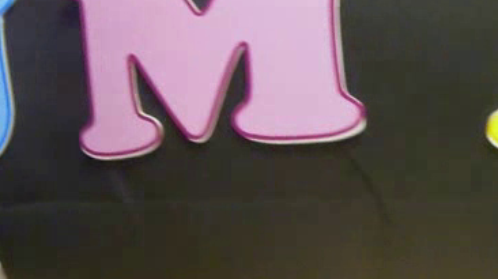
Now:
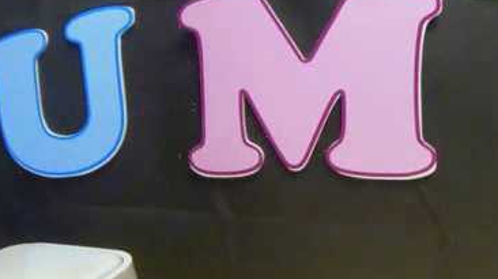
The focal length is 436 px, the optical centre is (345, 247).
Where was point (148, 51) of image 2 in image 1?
[31, 26]
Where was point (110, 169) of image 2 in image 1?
[2, 163]
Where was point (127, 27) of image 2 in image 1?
[9, 4]
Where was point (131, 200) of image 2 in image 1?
[26, 196]
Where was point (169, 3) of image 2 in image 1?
out of view
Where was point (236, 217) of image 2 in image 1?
[141, 202]
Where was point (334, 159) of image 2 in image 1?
[242, 124]
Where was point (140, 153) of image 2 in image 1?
[31, 141]
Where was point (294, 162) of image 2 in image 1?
[197, 132]
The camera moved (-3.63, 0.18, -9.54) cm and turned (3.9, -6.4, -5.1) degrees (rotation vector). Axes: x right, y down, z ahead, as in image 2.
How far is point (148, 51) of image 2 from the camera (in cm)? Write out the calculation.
Match in image 1: (31, 26)
Lens distortion: too large to triangulate
Depth by eye ≈ 53.5 cm
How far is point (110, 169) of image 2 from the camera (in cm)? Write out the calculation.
Match in image 1: (2, 163)
Lens distortion: too large to triangulate
Depth by eye ≈ 62.6 cm
